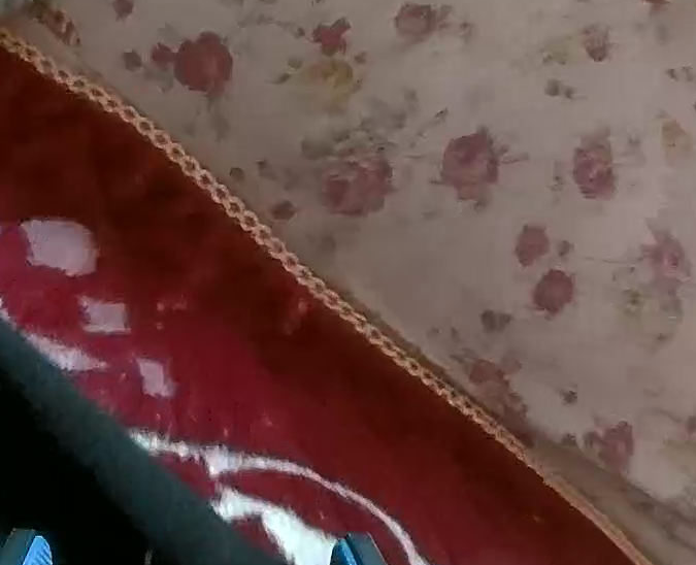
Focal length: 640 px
**Question:** is the surface at (267, 331) more distant from the lens than the surface at (459, 369)
**Answer:** no

**Question:** Find the depth of the surface at (379, 365).
**Answer:** 27.1 cm.

**Question:** How far is it from the surface at (398, 274) over to the surface at (379, 365)?
**Answer:** Roughly 3.9 cm.

**Question:** the depth at the surface at (508, 210)?
**Answer:** The camera is 26.6 cm from the surface at (508, 210).

**Question:** How far is the surface at (370, 290) from where the picture was taken?
**Answer:** Roughly 27.1 cm.

**Question:** Estimate depth: the surface at (396, 533).
**Answer:** Approximately 21.3 cm.

**Question:** Camera-to-surface at (398, 274) range?
**Answer:** Looks like 27.0 cm.

